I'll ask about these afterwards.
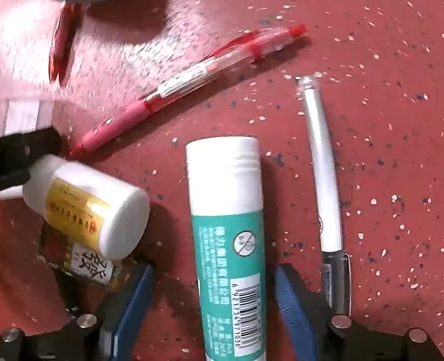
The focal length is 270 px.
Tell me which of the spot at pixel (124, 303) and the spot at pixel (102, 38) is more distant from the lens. spot at pixel (102, 38)
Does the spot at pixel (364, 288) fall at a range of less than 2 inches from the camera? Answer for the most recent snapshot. No.
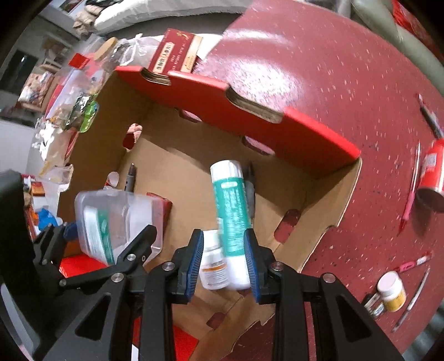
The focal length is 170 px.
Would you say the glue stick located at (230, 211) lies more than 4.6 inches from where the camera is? Yes.
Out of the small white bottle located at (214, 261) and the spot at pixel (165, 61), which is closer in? small white bottle located at (214, 261)
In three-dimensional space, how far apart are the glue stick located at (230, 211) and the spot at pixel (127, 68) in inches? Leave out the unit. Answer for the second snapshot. 7.1
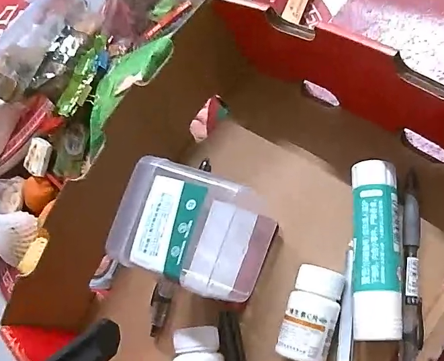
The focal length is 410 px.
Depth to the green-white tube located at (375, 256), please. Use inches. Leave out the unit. 8.8
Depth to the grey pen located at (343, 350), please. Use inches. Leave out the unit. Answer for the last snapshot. 8.9
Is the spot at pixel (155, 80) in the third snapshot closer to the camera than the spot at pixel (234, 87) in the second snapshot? No.
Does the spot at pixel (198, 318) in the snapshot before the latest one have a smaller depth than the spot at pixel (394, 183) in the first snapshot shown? No.
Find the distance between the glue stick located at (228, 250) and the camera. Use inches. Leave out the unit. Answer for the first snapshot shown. 4.0
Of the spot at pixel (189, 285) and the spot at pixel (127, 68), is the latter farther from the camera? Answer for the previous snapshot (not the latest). Yes.
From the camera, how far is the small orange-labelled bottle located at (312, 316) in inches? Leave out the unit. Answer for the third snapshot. 8.9
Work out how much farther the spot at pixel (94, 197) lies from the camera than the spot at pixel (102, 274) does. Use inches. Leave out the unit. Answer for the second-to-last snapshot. 1.9
